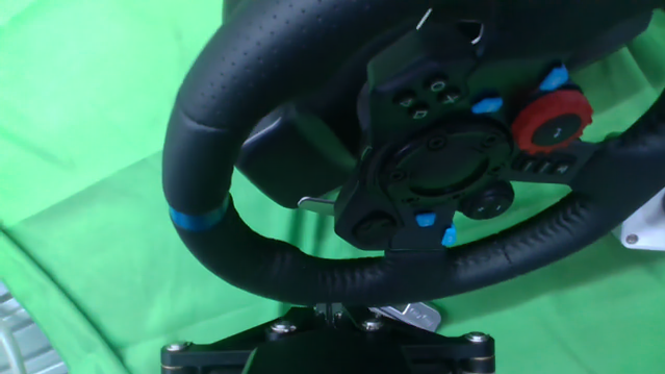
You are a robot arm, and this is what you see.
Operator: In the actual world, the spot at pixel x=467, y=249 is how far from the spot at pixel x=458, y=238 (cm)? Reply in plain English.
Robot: Straight-line distance, the spot at pixel x=467, y=249 to the spot at pixel x=458, y=238: 8.8 centimeters.
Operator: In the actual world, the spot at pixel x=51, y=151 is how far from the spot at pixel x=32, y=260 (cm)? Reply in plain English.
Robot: Straight-line distance, the spot at pixel x=51, y=151 to the spot at pixel x=32, y=260: 13.8 centimeters.
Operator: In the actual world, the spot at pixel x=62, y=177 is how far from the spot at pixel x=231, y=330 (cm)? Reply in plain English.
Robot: Straight-line distance, the spot at pixel x=62, y=177 to the spot at pixel x=231, y=330: 24.8 centimeters.
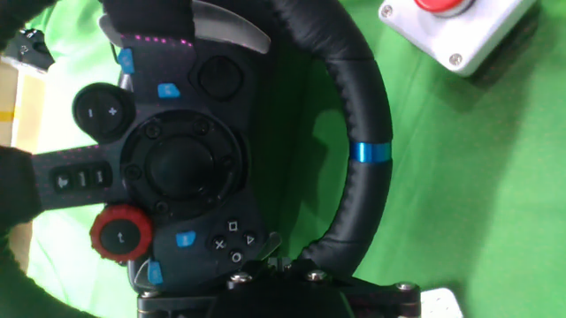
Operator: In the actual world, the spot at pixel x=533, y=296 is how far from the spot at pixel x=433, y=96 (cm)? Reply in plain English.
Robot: Straight-line distance, the spot at pixel x=533, y=296 to the spot at pixel x=433, y=96: 16.2 centimeters.
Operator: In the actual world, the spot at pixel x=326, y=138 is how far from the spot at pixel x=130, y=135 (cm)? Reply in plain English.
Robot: Straight-line distance, the spot at pixel x=326, y=138 to the spot at pixel x=130, y=135: 20.9 centimeters.
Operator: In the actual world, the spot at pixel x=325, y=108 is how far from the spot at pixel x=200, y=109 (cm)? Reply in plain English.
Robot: Straight-line distance, the spot at pixel x=325, y=108 to the spot at pixel x=200, y=109: 18.6 centimeters.
